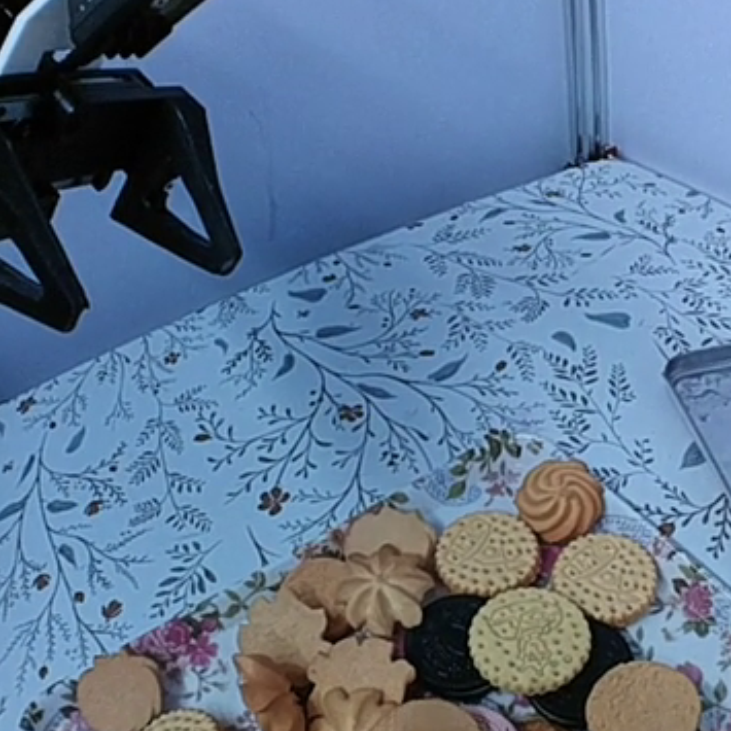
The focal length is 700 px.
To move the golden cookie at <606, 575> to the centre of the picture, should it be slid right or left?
Left
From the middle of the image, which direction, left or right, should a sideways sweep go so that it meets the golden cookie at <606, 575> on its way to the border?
Right
